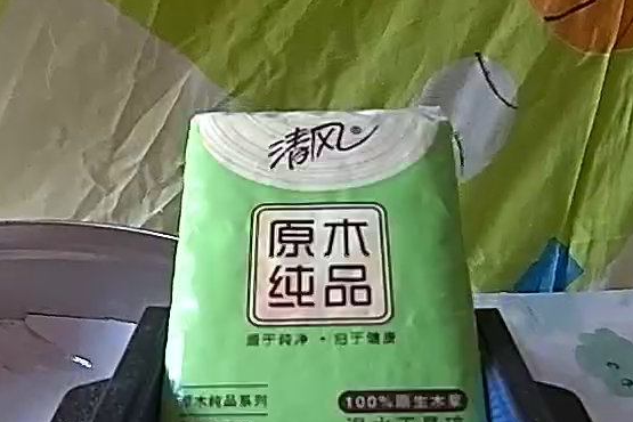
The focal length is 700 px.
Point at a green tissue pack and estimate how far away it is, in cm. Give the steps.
Pixel: (324, 355)
Edges: (171, 306), (471, 301)
Size in the image = sqrt((471 - 171)^2 + (306 - 301)^2) = 300 px
Actual size: about 4.7 cm
Depth = focal length * actual size / size in the image = 700 * 4.7 / 300 = 11.0 cm
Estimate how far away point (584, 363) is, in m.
0.314
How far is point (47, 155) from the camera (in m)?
0.358
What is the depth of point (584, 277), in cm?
38.8
